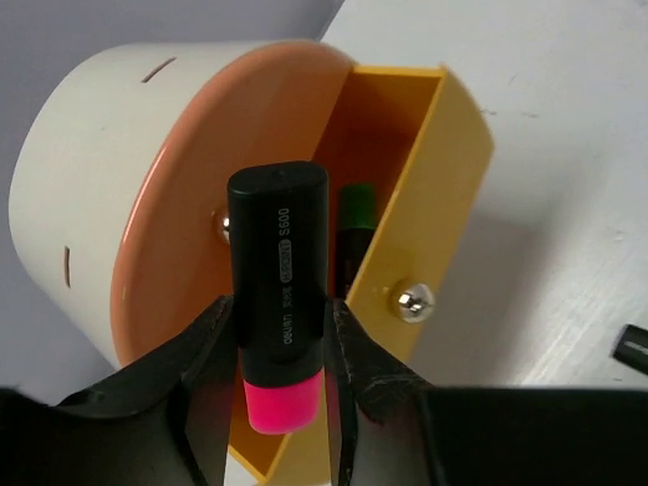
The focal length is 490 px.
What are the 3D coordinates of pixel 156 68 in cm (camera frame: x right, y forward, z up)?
(-9.1, 26.0, 9.4)

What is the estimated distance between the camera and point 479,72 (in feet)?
1.405

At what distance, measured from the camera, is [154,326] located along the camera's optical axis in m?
0.227

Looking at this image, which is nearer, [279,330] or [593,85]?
[279,330]

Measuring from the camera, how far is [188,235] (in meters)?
0.224

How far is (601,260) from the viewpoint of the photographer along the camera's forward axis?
33.3cm

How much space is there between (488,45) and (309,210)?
1.253 feet

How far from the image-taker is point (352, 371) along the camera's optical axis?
0.289 ft

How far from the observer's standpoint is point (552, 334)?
0.335 meters

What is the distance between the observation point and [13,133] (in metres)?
0.421

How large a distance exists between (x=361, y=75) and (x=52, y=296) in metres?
0.230

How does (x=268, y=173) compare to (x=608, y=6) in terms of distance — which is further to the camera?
(x=608, y=6)

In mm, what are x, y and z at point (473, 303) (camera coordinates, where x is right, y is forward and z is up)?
(112, 371, -46)

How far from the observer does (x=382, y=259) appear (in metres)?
0.236

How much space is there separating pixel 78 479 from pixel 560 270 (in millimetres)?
354

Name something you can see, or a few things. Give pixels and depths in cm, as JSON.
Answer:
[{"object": "green highlighter", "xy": [356, 214], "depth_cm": 30.1}, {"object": "cream organiser", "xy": [85, 139], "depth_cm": 25.7}, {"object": "yellow drawer", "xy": [458, 163], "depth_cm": 26.2}, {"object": "salmon drawer", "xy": [190, 213], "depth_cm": 22.2}]

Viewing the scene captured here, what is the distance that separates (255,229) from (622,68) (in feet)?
1.174

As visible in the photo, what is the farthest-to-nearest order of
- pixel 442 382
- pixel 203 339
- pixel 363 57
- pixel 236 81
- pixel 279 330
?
pixel 363 57, pixel 442 382, pixel 236 81, pixel 279 330, pixel 203 339
